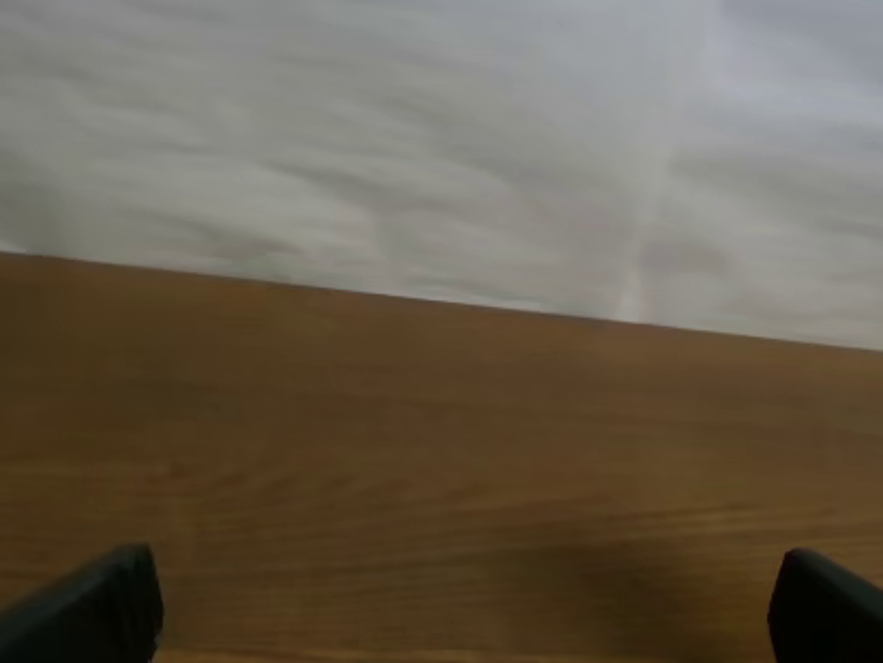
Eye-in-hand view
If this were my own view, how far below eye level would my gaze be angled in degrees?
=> 28
